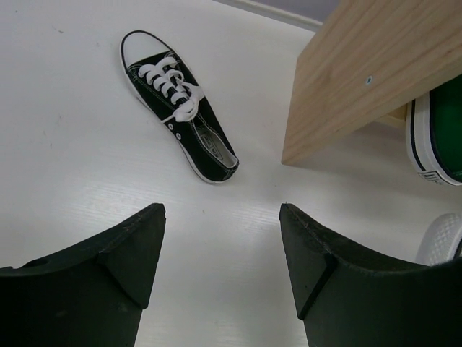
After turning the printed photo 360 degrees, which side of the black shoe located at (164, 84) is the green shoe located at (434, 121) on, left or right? right
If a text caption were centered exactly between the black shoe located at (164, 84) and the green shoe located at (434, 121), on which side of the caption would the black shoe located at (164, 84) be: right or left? left
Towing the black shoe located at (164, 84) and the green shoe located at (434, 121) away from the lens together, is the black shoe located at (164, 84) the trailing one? no
